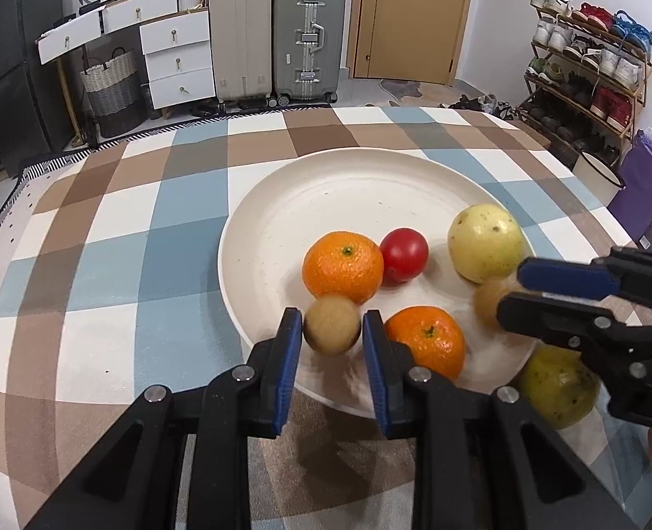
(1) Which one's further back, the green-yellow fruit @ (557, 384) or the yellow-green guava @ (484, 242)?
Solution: yellow-green guava
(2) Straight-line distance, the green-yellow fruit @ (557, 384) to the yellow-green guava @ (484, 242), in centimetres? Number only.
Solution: 8.5
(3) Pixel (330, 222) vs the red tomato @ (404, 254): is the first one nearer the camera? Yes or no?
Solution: No
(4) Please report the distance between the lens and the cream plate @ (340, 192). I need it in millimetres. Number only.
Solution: 219
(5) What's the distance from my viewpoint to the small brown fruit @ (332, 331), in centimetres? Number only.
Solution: 11.3
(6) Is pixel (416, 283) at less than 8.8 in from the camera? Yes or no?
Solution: Yes
